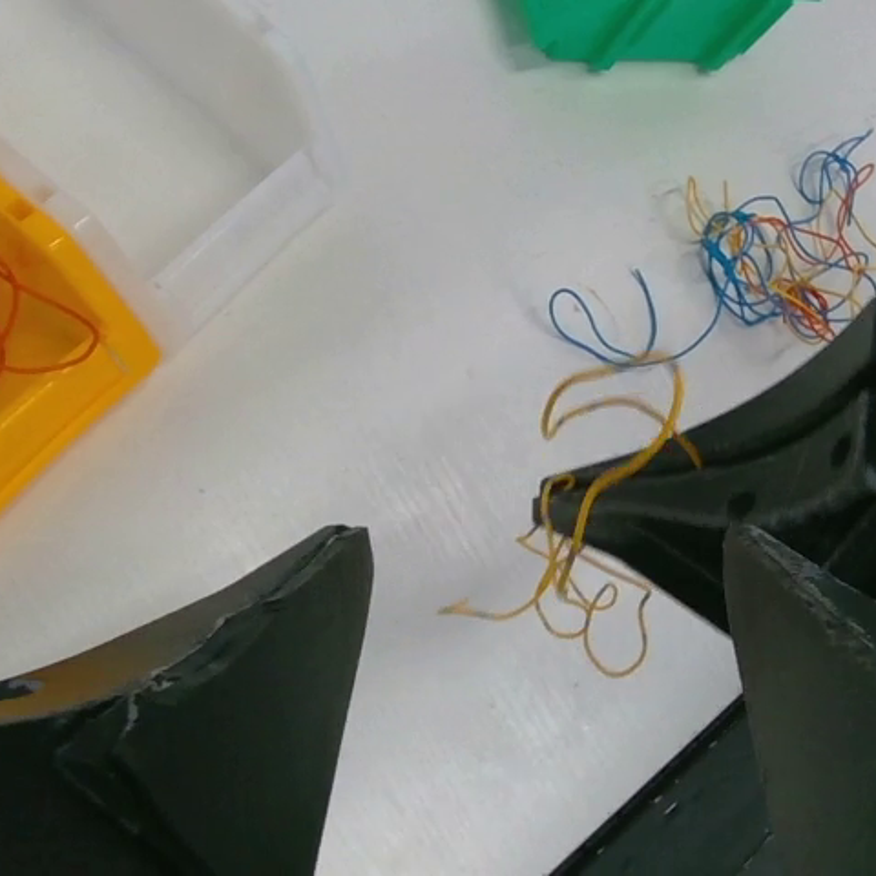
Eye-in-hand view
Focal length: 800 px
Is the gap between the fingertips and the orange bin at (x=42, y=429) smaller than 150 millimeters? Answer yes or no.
No.
